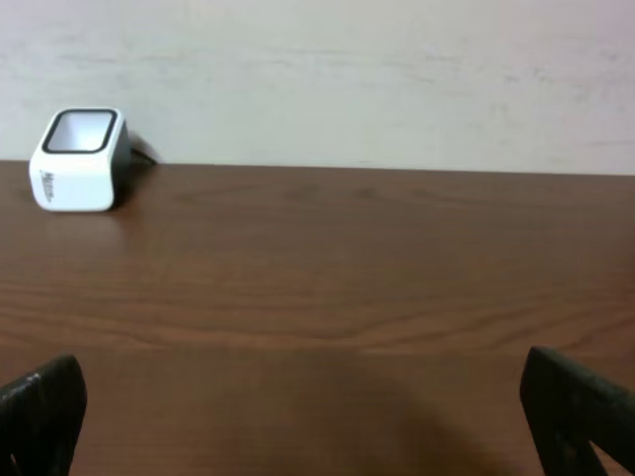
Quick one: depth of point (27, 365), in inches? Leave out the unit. 11.6
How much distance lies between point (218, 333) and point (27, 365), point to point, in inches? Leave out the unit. 5.4
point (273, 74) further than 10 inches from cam Yes
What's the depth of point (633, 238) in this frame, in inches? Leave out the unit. 19.1
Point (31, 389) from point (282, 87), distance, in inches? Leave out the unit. 20.9
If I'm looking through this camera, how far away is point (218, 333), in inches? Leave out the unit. 13.1
